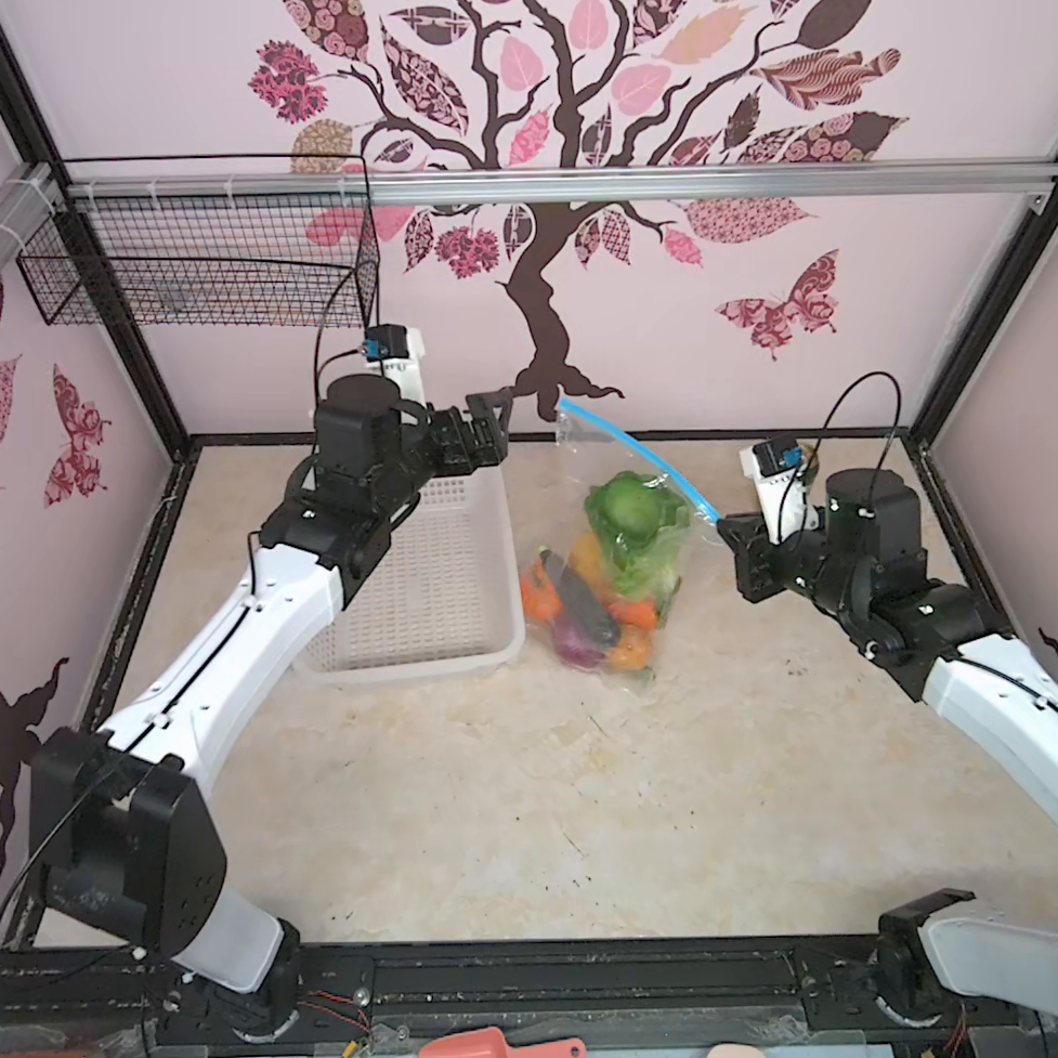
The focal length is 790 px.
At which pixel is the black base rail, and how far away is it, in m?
(838, 996), 0.748 m
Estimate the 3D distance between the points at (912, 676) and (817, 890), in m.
0.38
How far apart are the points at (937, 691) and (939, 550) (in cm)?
63.2
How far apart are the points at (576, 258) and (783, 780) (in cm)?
70.1
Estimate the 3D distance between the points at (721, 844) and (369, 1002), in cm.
39.3
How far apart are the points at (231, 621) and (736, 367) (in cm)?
89.6
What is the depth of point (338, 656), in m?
0.98
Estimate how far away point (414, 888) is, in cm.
82.8
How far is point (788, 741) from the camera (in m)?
0.93
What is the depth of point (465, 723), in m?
0.94
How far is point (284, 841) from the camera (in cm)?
86.9
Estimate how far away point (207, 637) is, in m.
0.51
